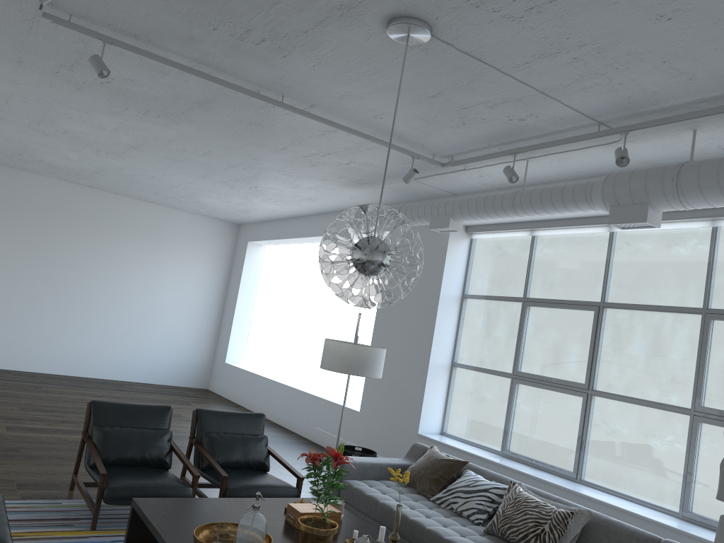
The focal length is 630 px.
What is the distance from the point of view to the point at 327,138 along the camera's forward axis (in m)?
5.70

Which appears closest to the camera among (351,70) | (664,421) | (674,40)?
(674,40)

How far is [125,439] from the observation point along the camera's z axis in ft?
15.4

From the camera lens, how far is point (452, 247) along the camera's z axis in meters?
6.97

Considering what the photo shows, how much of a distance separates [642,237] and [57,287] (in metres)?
15.8

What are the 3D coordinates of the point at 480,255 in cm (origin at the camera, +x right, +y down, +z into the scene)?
(307, -41, 1627)

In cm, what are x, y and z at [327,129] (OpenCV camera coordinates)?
(-30, -123, 541)

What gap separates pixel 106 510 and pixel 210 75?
318 centimetres

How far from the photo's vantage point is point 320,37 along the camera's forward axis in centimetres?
371

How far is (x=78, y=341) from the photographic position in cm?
1073

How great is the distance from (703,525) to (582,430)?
1185 mm

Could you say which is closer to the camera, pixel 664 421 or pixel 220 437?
pixel 220 437

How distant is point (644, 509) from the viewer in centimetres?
475

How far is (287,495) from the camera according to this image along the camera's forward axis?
15.5 ft

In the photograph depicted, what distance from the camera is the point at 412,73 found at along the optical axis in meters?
3.99

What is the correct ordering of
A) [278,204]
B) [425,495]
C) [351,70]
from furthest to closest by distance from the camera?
[278,204], [425,495], [351,70]

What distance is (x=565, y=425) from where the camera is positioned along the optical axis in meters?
16.4

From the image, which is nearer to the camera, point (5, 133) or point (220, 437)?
point (220, 437)

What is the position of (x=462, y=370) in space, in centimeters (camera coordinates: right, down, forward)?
(235, 230, 1460)

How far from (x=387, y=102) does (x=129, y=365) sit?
27.7 ft

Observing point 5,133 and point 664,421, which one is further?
point 664,421

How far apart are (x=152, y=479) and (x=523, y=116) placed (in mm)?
3592

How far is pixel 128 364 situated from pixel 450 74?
9136 millimetres
